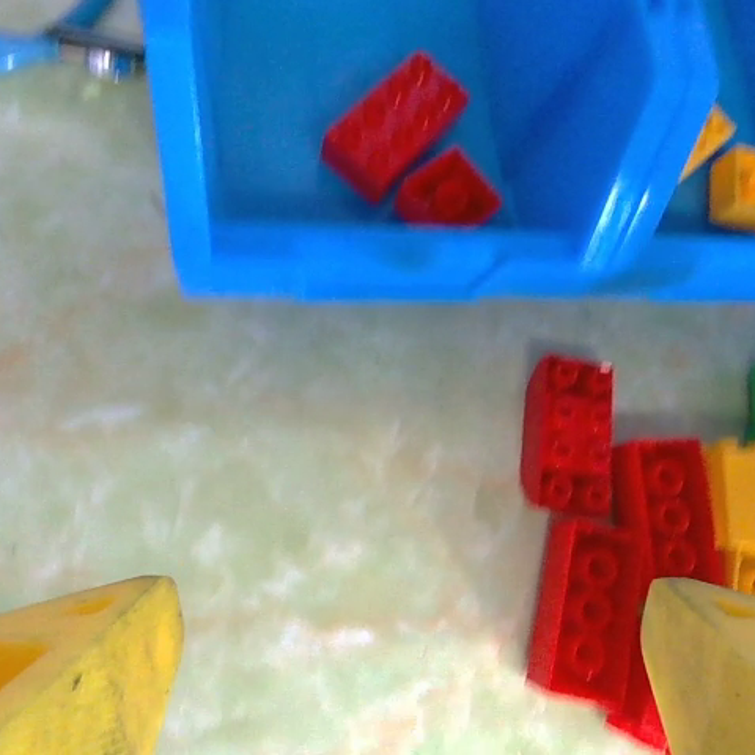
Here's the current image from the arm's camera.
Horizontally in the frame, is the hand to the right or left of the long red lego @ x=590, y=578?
left
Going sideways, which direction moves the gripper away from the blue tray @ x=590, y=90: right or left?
left
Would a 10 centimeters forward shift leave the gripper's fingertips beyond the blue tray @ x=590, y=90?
no
